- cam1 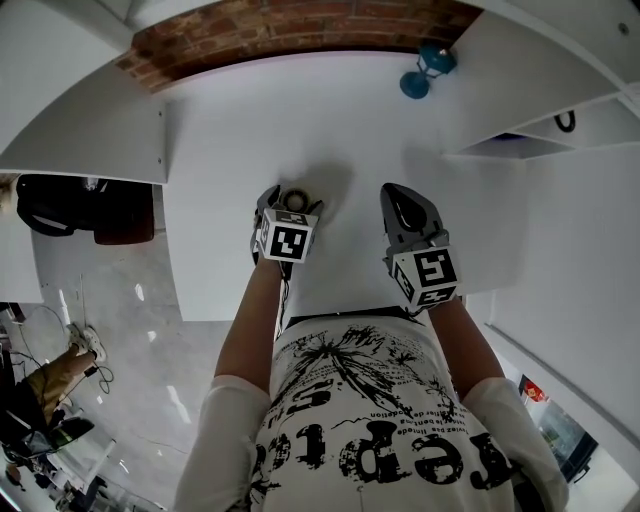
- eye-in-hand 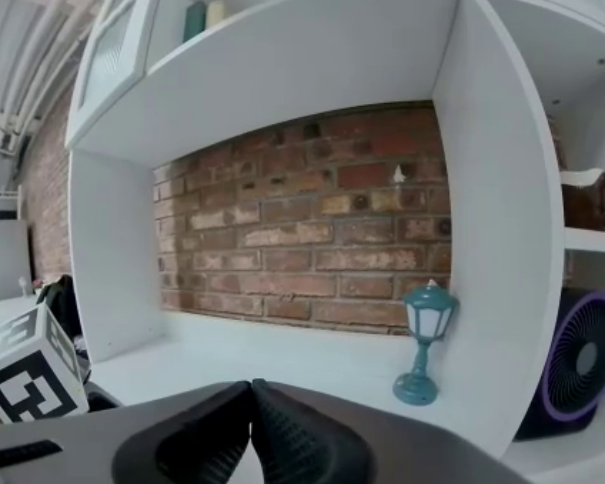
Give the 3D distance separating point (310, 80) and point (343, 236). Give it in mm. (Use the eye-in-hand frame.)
312 mm

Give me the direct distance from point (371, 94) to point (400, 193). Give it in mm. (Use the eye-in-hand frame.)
204 mm

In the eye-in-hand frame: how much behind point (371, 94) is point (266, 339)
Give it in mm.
75 mm

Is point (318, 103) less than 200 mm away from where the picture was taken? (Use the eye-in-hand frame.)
No

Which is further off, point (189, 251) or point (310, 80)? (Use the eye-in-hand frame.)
Point (189, 251)

